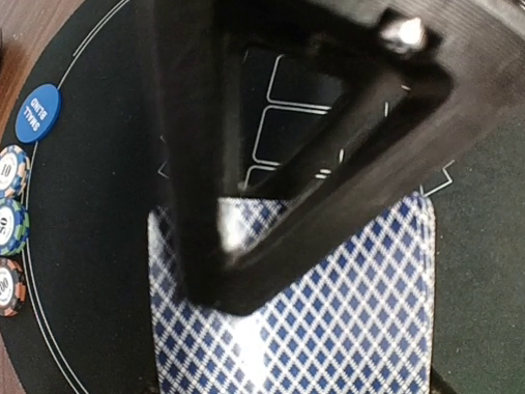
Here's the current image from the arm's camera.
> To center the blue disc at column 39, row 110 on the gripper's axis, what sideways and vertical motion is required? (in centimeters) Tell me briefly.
Move the gripper 19.2 centimeters left and 4.9 centimeters up.
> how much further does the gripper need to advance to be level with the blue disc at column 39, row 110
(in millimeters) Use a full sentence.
The forward offset of the blue disc at column 39, row 110 from the gripper's fingertips along the gripper's pointing direction is 149 millimeters.
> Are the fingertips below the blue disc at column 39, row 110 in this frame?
Yes.
